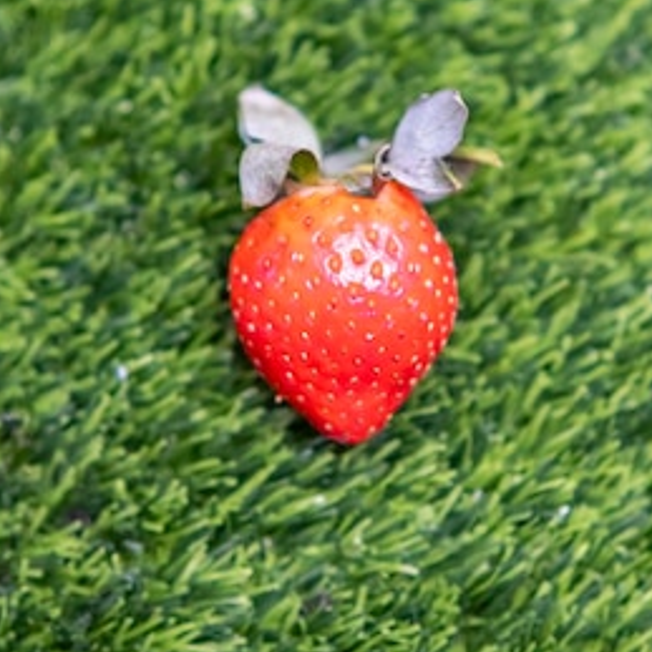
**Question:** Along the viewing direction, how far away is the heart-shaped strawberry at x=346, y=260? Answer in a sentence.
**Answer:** The camera is separated from the heart-shaped strawberry at x=346, y=260 by 29.6 centimetres.

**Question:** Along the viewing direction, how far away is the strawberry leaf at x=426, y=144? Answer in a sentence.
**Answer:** The camera is separated from the strawberry leaf at x=426, y=144 by 30.1 centimetres.

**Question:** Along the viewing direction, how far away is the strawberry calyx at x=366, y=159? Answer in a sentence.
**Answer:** The camera is separated from the strawberry calyx at x=366, y=159 by 31.1 centimetres.

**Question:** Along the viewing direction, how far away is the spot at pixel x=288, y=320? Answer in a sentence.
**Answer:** The camera is separated from the spot at pixel x=288, y=320 by 30.0 centimetres.

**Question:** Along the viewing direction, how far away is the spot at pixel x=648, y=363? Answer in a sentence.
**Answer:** The camera is separated from the spot at pixel x=648, y=363 by 32.7 centimetres.

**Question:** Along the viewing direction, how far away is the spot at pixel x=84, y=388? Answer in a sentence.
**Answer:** The camera is separated from the spot at pixel x=84, y=388 by 31.9 centimetres.

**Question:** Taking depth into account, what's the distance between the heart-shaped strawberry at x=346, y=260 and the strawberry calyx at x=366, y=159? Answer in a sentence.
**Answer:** The 3D distance between the heart-shaped strawberry at x=346, y=260 and the strawberry calyx at x=366, y=159 comes to 2.1 centimetres.

